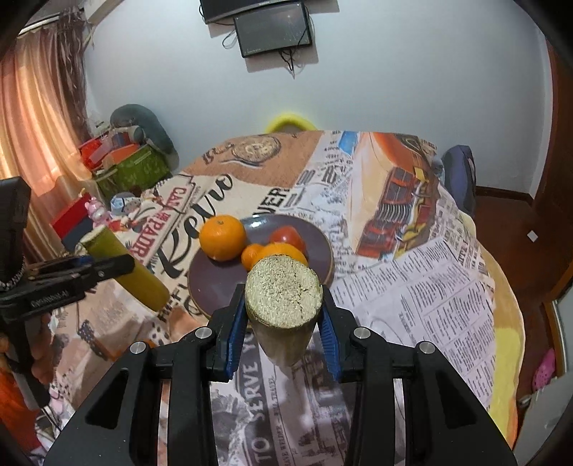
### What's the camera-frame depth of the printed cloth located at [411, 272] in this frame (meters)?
0.242 meters

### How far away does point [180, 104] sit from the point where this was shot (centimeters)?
121.8 centimeters

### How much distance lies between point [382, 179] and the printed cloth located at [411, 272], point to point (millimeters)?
216 millimeters

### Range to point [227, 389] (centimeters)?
17.8 centimeters

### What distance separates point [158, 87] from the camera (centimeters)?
112.9 centimeters

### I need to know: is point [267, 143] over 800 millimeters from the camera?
Nope

